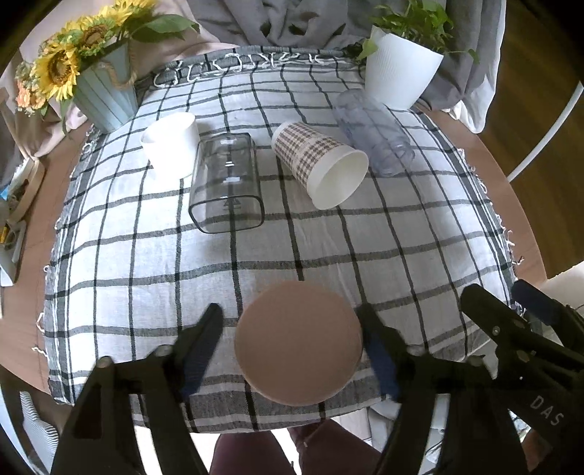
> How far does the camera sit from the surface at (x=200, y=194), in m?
0.172
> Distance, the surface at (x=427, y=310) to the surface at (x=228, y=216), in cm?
23.2
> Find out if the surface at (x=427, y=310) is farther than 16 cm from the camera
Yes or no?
yes
